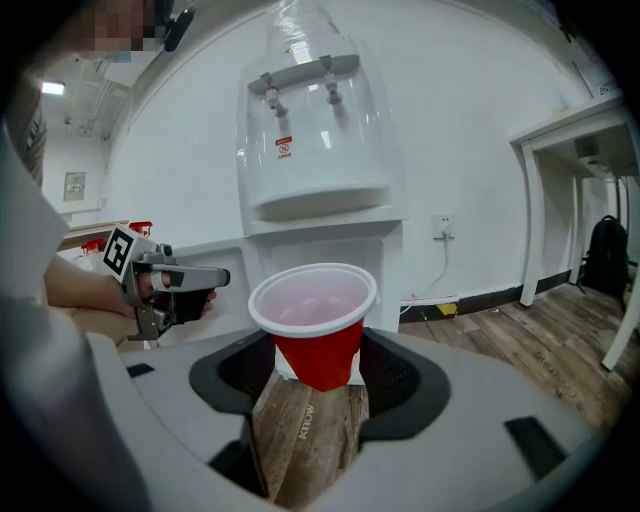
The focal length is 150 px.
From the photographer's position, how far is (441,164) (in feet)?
1.335

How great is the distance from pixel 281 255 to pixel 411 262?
1.475ft

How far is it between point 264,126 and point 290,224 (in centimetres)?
23.2

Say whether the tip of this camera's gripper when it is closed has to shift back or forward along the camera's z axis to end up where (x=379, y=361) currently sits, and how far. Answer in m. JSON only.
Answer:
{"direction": "back", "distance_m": 0.029}

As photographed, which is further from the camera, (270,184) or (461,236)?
(461,236)

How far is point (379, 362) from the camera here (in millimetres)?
77

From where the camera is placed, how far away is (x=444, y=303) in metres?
0.485

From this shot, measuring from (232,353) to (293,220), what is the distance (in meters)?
0.211

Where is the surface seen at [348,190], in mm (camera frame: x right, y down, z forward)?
(38, -87, 196)

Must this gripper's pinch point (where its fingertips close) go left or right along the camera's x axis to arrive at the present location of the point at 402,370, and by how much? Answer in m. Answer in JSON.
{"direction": "right", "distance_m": 0.047}

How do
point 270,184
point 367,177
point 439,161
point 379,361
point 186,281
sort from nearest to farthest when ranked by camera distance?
1. point 379,361
2. point 186,281
3. point 367,177
4. point 270,184
5. point 439,161

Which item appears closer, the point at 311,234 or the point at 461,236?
the point at 311,234

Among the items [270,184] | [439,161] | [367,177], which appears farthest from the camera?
[439,161]

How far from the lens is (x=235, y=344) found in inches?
2.75

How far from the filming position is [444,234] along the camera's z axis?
45.0 cm

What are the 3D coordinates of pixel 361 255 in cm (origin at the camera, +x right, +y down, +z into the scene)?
(7.9, 0.3, 28.6)

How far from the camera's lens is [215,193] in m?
0.471

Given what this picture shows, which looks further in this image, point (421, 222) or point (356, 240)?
point (421, 222)

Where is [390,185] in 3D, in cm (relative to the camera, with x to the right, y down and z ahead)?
(10.8, -10.6, 20.9)

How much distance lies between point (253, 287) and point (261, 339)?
241mm

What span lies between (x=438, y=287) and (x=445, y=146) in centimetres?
53.7

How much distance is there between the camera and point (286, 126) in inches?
9.73

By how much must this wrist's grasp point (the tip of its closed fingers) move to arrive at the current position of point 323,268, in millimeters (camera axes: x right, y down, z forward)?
(9, -42, 10)

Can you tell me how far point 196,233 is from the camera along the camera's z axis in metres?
0.448

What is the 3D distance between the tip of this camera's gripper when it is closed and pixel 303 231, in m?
0.206

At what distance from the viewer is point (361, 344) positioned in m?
0.097

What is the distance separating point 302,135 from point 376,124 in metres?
0.137
